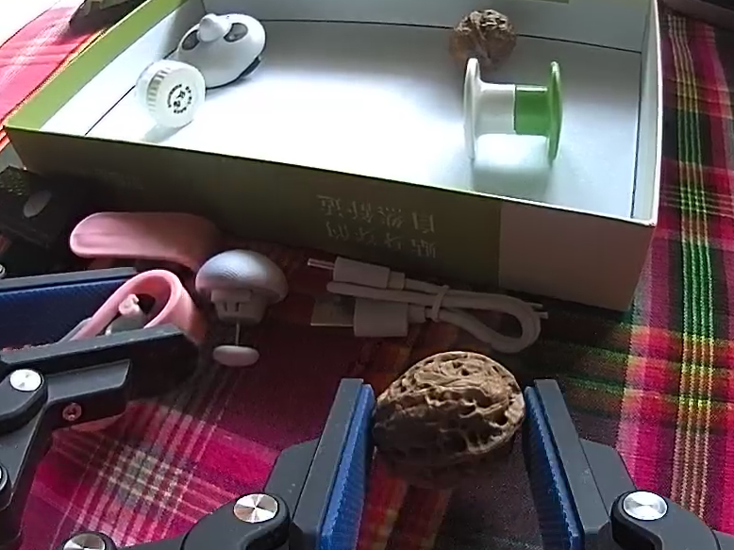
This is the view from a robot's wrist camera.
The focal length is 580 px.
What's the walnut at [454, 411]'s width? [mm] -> 31
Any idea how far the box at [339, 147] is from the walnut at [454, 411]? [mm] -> 130
